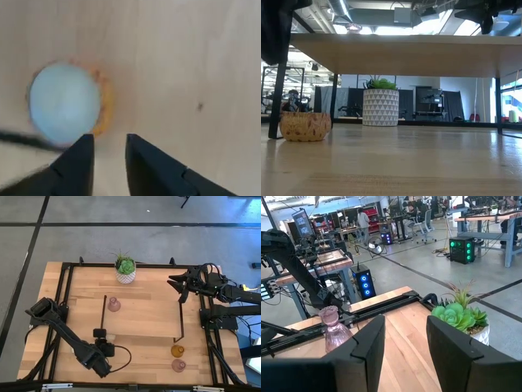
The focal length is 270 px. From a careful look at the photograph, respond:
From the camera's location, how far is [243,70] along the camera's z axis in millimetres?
181

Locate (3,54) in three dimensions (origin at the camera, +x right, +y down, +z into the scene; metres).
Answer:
(-0.110, -0.038, 0.218)

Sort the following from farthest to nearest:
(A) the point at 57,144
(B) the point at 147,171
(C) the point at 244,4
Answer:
(A) the point at 57,144 > (C) the point at 244,4 > (B) the point at 147,171

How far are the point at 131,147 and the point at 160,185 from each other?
0.03 m

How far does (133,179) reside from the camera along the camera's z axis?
92 mm

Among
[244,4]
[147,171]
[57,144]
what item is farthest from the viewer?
[57,144]

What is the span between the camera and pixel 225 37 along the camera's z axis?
18.2cm

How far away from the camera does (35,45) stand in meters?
0.21

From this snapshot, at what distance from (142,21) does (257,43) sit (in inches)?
2.87

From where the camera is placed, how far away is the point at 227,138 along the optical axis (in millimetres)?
184

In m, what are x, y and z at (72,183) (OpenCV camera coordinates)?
(-0.014, 0.021, 0.063)

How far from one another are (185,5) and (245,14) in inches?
1.46

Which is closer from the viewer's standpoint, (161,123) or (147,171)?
(147,171)

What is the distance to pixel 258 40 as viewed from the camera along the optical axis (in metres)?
0.18

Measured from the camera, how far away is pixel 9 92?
217 mm

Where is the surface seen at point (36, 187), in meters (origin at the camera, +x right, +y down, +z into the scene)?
(-0.022, 0.021, 0.060)

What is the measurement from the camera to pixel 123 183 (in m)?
0.20

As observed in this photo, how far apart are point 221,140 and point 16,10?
7.35 inches

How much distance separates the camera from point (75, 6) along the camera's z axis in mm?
202

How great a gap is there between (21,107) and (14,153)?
4.1cm

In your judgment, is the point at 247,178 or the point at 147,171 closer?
the point at 147,171

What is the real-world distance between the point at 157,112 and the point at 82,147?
11.0 cm
